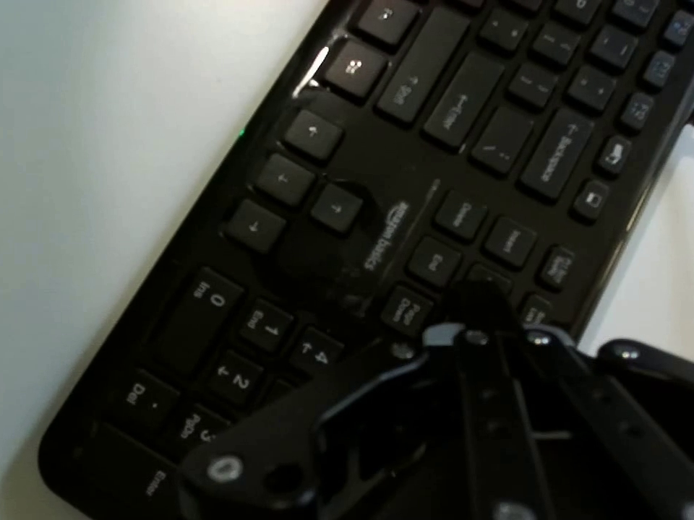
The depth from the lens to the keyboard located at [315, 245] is 179 mm.
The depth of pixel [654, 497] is 69 mm.
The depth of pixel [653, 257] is 200 mm.
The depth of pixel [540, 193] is 178 mm.
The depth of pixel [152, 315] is 177 mm.
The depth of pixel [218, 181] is 186 mm.
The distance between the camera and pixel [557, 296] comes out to 173 mm.
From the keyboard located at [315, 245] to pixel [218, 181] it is 41 mm.
